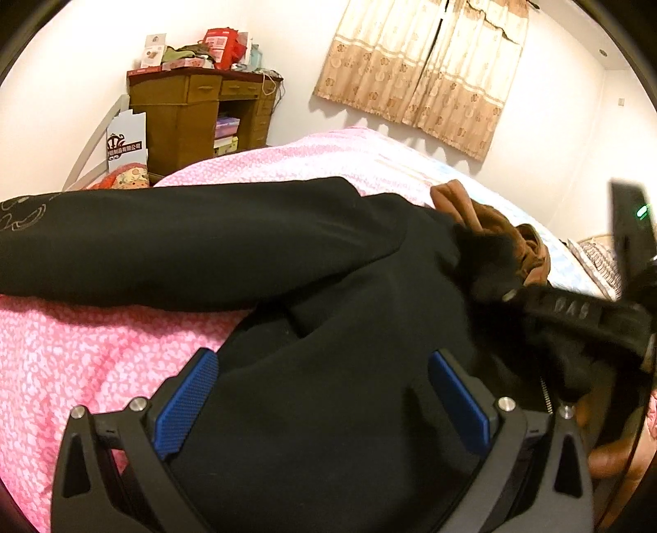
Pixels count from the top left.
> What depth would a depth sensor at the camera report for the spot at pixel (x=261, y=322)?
That's 14.4 cm.
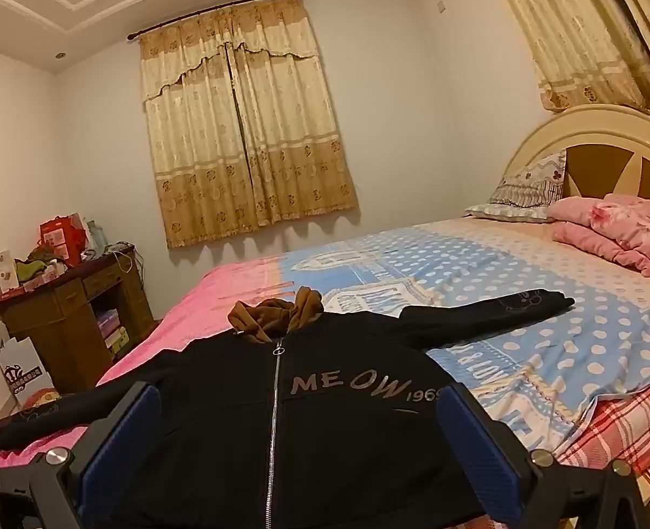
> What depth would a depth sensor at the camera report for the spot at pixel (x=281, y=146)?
That's 223.0 cm.
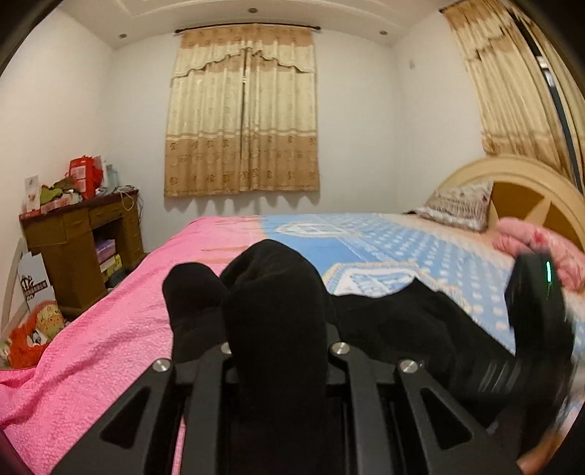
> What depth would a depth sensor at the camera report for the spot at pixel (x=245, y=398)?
That's 6.8 cm.
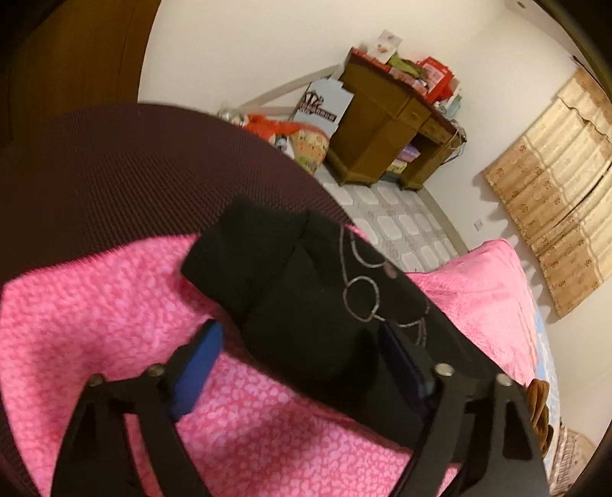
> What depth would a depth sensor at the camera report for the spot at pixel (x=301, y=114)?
That's 124.9 cm.
